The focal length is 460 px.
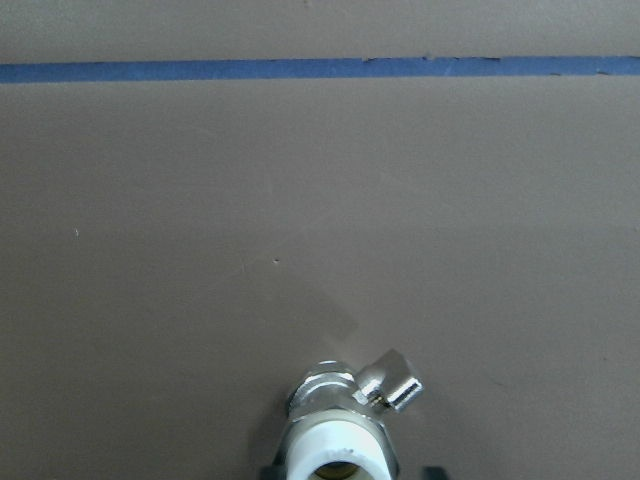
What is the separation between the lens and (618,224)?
0.773 feet

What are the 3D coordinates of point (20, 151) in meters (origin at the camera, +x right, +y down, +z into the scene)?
(-0.155, -0.047, 0.239)

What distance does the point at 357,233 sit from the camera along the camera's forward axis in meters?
0.237

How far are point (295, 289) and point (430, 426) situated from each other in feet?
0.319

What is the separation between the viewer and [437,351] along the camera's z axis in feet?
0.772

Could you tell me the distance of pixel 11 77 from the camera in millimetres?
240

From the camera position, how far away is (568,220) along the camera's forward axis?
0.774ft

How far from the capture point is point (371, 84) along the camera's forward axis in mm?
238

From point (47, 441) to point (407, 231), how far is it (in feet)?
0.700

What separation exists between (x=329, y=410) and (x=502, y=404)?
0.110m

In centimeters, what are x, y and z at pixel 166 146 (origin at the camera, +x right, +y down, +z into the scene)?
(-7.9, -4.9, 23.9)

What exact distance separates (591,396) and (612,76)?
0.164 meters

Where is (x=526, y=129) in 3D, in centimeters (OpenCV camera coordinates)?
(10.5, -5.7, 23.7)

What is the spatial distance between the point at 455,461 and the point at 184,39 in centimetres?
25.6

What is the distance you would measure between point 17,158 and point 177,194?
3.37 inches

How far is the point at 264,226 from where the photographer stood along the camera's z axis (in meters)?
0.237

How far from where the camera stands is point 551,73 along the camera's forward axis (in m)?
0.237

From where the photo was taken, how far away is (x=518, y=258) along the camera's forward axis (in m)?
0.236
